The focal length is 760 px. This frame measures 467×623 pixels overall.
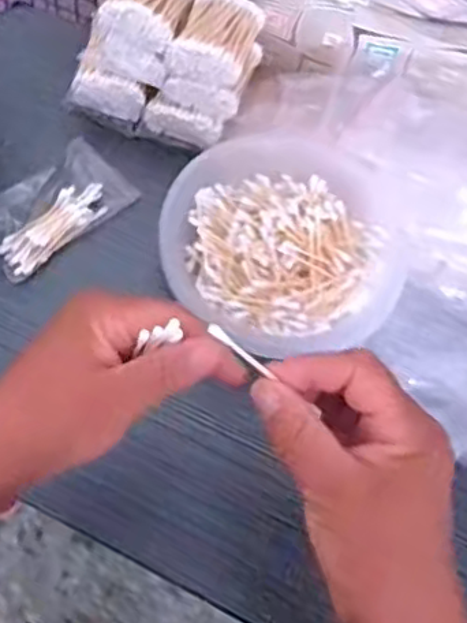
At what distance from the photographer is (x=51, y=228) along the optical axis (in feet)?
1.890

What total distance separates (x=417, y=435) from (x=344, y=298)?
203 millimetres

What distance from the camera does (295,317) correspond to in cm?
53.6

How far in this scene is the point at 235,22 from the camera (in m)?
0.560

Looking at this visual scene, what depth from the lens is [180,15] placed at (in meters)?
0.551

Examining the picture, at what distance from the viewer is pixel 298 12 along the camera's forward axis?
0.574 m

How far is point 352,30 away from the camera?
1.892ft

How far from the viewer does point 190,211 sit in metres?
0.554

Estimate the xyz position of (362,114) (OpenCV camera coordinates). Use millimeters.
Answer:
(101, -157, 594)

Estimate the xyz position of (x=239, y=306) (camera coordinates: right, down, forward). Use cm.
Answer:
(0.3, -0.6, 54.1)

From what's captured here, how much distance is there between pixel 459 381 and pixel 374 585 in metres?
0.259

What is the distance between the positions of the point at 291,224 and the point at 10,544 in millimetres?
645

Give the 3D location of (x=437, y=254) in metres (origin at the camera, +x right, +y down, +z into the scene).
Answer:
(0.147, -0.045, 0.575)

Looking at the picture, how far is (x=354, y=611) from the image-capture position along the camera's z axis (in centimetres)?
34.8

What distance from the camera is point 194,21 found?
550mm

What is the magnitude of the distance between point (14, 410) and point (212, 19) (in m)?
0.340
